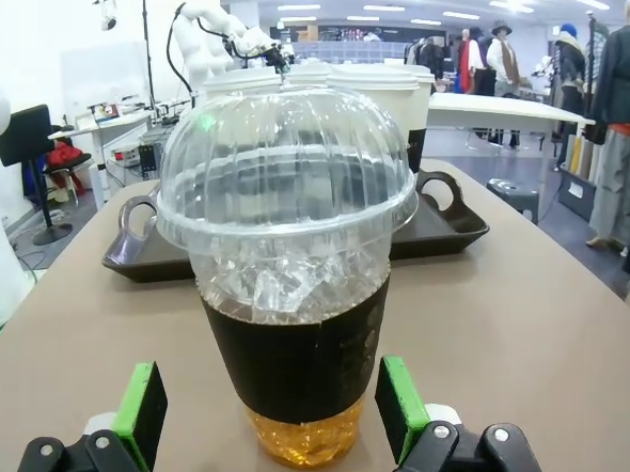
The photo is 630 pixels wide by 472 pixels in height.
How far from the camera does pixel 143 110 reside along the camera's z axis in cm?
213.9

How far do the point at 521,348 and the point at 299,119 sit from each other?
0.241 metres

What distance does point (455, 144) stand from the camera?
4440 millimetres

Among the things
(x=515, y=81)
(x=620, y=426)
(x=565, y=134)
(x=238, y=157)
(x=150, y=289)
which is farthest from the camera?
(x=515, y=81)

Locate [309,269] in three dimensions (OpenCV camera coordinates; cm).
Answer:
(-0.2, 1.0, 11.2)

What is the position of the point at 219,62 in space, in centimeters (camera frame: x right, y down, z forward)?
(-56.7, -104.1, 211.1)

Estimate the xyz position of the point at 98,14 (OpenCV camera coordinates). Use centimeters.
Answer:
(-140.2, -146.2, 195.2)

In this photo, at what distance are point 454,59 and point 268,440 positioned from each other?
6.192 meters

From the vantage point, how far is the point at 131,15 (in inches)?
76.45

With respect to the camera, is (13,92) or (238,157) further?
(13,92)

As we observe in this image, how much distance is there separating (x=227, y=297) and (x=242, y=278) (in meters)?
0.011

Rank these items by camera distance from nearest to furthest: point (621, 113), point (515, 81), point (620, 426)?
point (620, 426) < point (621, 113) < point (515, 81)

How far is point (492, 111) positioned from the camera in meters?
1.553

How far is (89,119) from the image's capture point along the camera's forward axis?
179.0 cm

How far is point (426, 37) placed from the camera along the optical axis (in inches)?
200.73

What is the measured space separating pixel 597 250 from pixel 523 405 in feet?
8.549

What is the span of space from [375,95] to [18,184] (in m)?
3.586

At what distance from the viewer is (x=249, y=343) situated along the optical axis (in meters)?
0.130

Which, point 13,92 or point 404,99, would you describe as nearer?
point 404,99

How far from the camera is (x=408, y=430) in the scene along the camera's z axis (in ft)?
0.308

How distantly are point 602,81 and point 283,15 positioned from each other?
4500 millimetres

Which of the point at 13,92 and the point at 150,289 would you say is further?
the point at 13,92

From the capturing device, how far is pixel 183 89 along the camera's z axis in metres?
2.365
